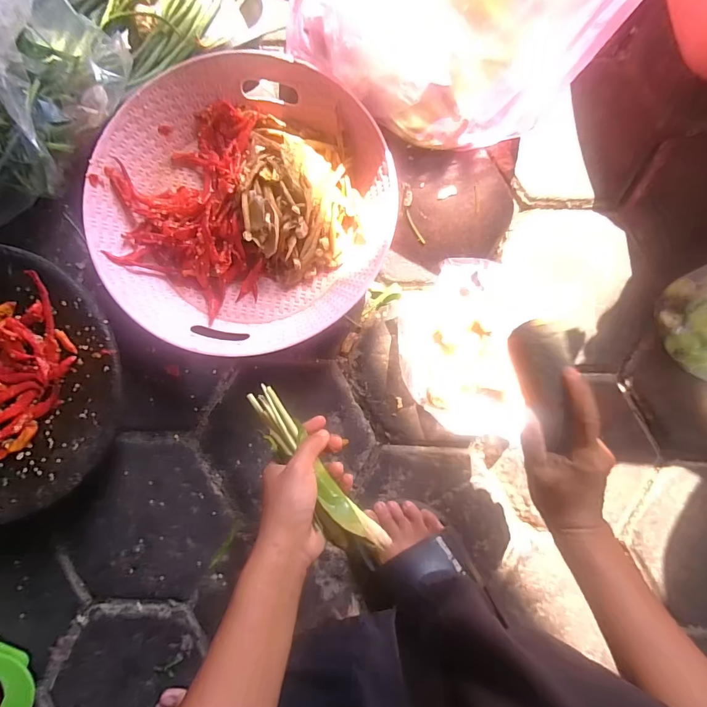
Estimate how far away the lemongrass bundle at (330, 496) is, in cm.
36.9
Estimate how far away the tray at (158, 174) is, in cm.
46.6
